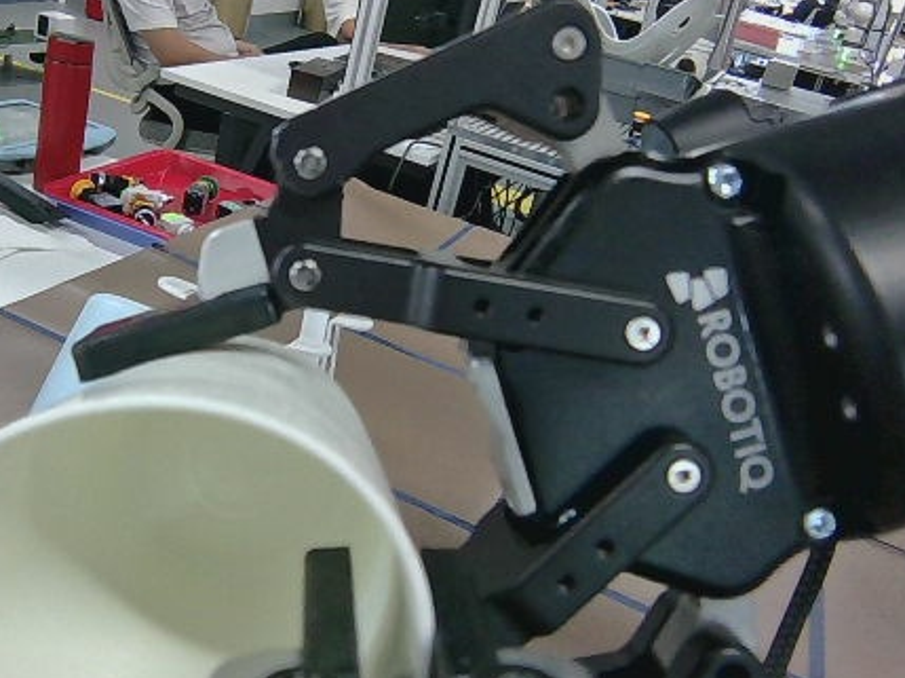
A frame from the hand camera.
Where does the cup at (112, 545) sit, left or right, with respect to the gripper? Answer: Left.
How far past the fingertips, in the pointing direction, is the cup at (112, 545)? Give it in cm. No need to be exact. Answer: 4 cm.
